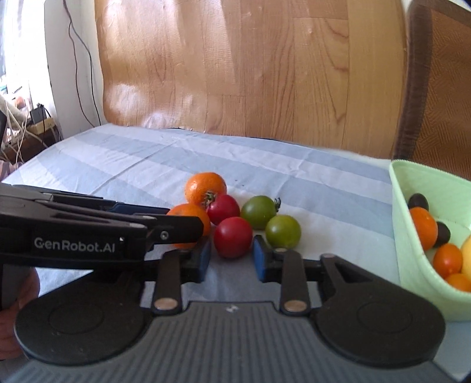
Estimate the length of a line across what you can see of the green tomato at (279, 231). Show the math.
True span ≈ 2.8 cm
Edges: (265, 231), (301, 231)
Span in the image = 301 − 265 = 36 px
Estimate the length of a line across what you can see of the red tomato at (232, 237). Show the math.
True span ≈ 2.9 cm
Edges: (232, 217), (232, 257)
Span in the image = 257 − 217 = 40 px
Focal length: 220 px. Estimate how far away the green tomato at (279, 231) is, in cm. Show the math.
Distance = focal length × true span / span in the image = 220 × 2.8 / 36 = 17.1 cm
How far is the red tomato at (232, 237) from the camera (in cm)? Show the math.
Distance = focal length × true span / span in the image = 220 × 2.9 / 40 = 15.9 cm
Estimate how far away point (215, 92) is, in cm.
40.2
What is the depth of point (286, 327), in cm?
4.7
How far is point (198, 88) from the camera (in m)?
0.416
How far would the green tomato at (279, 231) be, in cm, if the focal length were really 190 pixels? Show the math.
Distance = focal length × true span / span in the image = 190 × 2.8 / 36 = 14.8 cm
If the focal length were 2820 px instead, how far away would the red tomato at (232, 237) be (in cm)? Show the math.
Distance = focal length × true span / span in the image = 2820 × 2.9 / 40 = 204.4 cm
